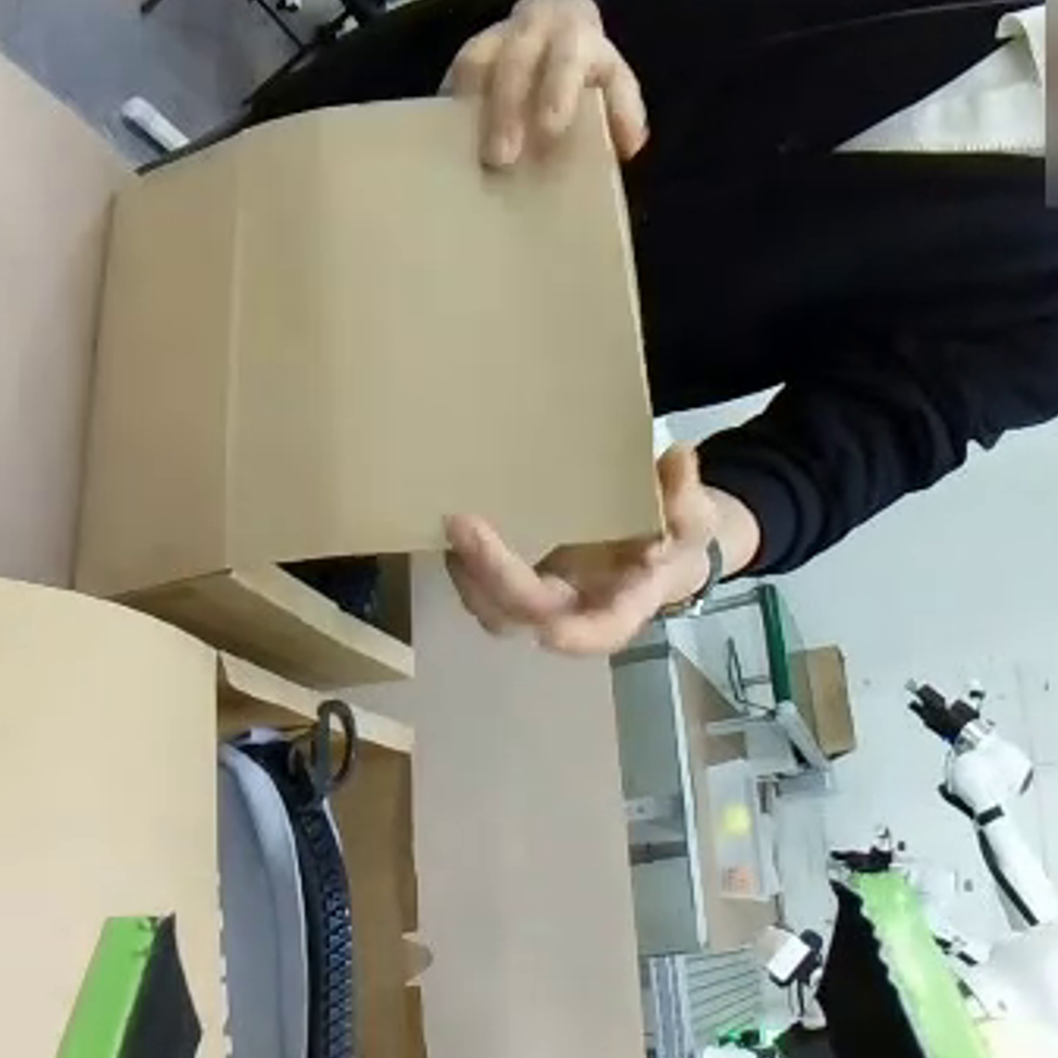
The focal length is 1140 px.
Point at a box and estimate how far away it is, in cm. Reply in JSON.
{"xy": [372, 334], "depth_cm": 47.9}
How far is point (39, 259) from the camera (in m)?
0.496
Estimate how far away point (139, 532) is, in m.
0.478
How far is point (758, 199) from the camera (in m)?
0.689
